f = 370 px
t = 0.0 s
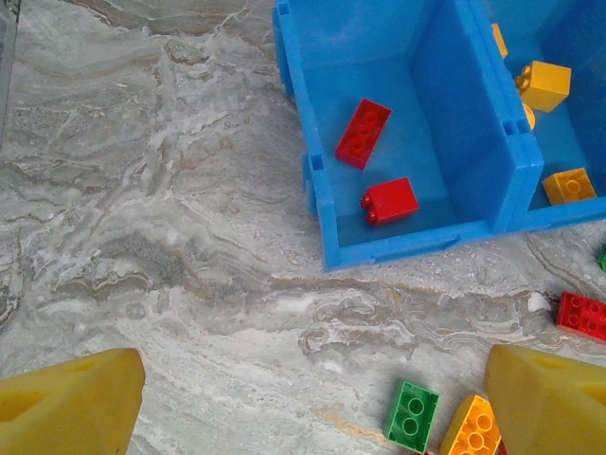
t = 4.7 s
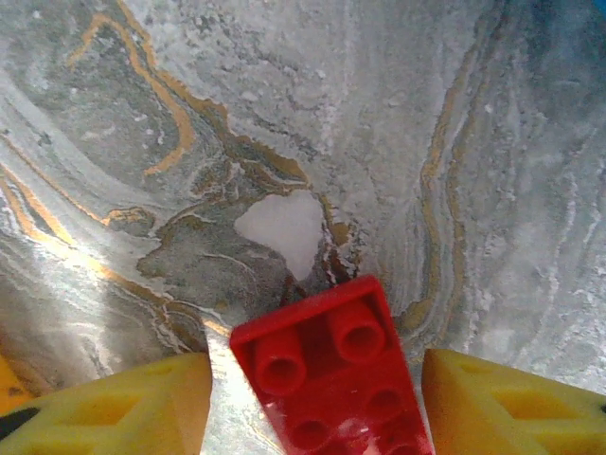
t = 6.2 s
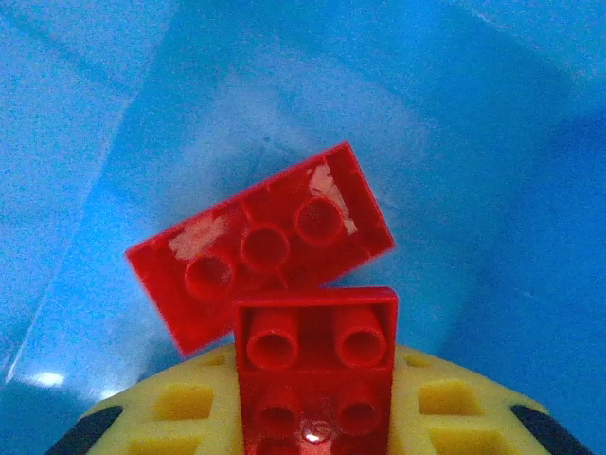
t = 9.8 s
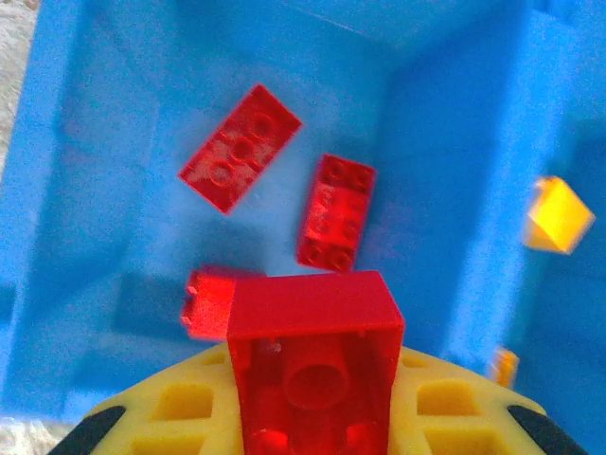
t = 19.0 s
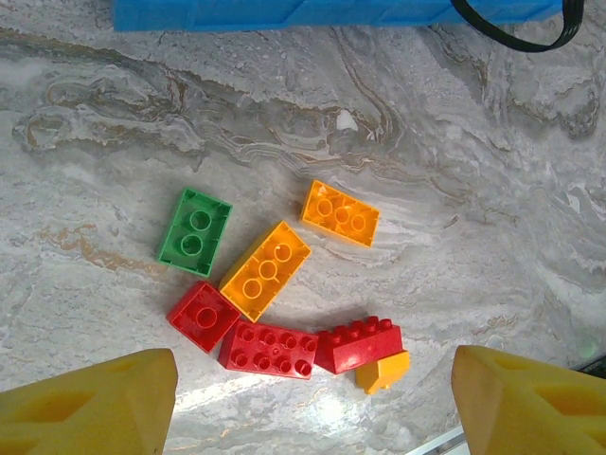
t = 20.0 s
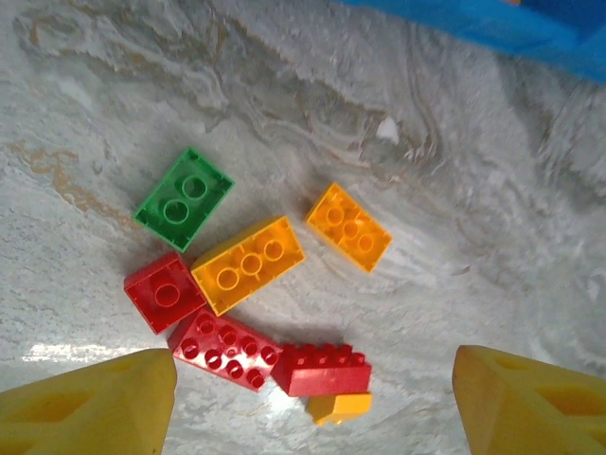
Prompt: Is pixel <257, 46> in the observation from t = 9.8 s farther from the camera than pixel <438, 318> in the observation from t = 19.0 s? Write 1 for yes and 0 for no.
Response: 0

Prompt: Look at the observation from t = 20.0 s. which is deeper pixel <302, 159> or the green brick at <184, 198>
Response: pixel <302, 159>

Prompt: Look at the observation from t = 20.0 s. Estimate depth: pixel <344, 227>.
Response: 0.247 metres

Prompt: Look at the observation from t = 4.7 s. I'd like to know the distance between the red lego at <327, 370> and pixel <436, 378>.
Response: 0.024 metres

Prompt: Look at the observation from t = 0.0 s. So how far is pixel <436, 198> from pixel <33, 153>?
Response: 0.416 metres

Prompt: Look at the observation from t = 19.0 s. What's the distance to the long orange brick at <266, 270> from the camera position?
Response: 0.252 metres

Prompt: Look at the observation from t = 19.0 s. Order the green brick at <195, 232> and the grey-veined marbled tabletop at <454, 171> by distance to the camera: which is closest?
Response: the green brick

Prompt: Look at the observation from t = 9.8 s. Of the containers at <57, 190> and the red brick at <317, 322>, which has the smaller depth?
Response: the red brick

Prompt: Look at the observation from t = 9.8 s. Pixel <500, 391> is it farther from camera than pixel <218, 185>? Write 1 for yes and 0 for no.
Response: 0

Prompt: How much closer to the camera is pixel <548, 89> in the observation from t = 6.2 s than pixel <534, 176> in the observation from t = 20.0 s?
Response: 0.246 metres

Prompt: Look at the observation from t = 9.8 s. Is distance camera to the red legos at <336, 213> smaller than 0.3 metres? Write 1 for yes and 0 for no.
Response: 1

